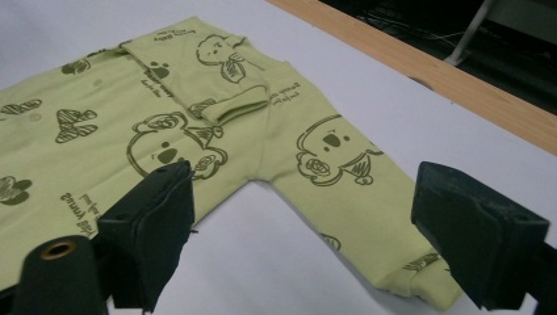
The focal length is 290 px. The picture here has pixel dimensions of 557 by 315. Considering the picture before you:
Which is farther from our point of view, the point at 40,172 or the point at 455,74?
the point at 455,74

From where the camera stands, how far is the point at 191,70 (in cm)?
30.5

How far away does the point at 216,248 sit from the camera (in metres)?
0.20

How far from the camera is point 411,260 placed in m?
0.20

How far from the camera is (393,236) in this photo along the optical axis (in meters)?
0.21

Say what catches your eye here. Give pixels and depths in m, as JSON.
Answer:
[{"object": "outstretched sleeve", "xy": [342, 183], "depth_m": 0.232}]

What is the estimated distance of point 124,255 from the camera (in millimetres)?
63

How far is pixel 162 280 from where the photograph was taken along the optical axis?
7.2 centimetres

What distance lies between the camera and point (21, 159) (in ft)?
0.75

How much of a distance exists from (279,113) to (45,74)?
9.68 inches

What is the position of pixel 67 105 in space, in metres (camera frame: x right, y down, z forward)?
(-0.197, -0.049, 0.265)

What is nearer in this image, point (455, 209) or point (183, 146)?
point (455, 209)

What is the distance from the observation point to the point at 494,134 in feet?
0.92

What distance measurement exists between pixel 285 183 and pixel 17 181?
0.671 feet

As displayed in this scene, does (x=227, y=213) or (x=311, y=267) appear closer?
(x=311, y=267)

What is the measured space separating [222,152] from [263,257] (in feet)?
0.31

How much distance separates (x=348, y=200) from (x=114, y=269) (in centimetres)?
18.4

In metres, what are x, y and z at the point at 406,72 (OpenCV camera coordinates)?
(0.165, -0.109, 0.366)
